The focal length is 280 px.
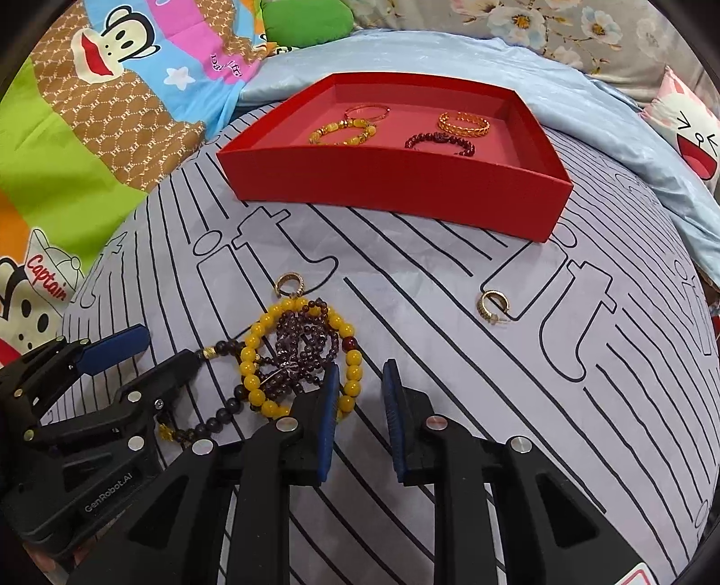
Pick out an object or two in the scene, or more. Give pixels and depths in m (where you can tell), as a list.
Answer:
- gold chain bangle (464, 123)
- yellow-and-gold bead bracelet (344, 133)
- yellow bead bracelet (257, 356)
- dark red bead bracelet (439, 139)
- thin gold bangle (367, 110)
- red tray (387, 180): 0.156 m

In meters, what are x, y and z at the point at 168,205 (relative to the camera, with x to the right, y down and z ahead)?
(-0.202, -0.102, 0.228)

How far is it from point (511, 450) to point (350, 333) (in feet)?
0.299

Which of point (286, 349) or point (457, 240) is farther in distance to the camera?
point (457, 240)

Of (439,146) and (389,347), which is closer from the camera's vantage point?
(389,347)

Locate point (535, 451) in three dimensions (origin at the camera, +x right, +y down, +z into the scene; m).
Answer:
(0.050, 0.042, 0.060)

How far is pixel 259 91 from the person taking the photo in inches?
13.23

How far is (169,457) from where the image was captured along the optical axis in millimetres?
109

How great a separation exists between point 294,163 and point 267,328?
0.105 metres

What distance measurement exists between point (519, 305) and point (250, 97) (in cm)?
48.6

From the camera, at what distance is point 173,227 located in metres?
0.207

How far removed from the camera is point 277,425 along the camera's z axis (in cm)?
7.5

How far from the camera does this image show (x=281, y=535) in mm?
41

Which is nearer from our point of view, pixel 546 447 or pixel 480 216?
pixel 546 447

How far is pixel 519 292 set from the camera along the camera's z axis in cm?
14.2

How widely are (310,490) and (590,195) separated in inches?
12.48

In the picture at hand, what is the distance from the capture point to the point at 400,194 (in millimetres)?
163

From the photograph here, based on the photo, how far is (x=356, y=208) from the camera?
7.30 inches
